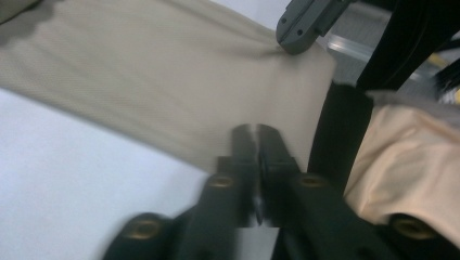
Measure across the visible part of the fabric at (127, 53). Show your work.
True span ≈ 18.4 cm
Opposite edges: (27, 12), (313, 129)
Span in the image = √((313 - 27)² + (129 - 12)²) = 309 px
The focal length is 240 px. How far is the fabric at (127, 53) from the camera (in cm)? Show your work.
Distance = focal length × true span / span in the image = 240 × 18.4 / 309 = 14.3 cm
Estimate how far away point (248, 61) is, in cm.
16.1
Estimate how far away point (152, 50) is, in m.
0.154
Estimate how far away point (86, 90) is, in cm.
12.2
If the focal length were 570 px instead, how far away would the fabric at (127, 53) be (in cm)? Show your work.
Distance = focal length × true span / span in the image = 570 × 18.4 / 309 = 33.9 cm
